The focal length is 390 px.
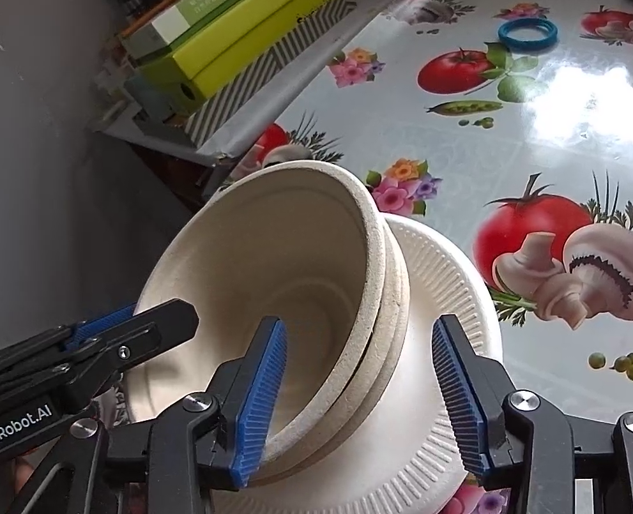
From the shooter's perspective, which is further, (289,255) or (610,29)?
(610,29)

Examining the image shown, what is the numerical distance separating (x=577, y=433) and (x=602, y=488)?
0.052 ft

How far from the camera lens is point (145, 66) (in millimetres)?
446

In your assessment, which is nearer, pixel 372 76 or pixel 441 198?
pixel 441 198

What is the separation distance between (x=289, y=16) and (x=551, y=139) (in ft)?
1.26

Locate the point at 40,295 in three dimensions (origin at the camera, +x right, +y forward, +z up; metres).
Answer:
(-0.772, 0.896, -0.124)

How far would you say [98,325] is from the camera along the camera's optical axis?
0.584 ft

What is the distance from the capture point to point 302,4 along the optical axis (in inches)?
17.44

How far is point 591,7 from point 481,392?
0.39 m

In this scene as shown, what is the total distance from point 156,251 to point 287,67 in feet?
2.73

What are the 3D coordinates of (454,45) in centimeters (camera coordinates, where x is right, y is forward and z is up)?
(12.5, 30.9, 19.5)

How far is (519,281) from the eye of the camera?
0.555ft

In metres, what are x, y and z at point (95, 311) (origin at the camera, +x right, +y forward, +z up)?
(-0.661, 1.033, -0.173)

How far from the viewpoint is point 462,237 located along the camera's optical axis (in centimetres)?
19.9

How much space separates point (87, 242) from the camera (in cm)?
96.7

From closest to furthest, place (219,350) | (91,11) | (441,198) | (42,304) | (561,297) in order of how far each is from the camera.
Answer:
(561,297), (219,350), (441,198), (91,11), (42,304)

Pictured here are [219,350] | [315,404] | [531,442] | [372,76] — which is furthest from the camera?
[372,76]

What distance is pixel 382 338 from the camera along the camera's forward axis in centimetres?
10.6

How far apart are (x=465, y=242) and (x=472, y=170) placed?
53mm

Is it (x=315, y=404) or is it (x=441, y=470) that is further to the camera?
(x=441, y=470)

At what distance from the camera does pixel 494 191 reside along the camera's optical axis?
204 mm

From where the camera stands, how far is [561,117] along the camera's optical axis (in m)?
0.21

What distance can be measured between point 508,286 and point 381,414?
84 millimetres
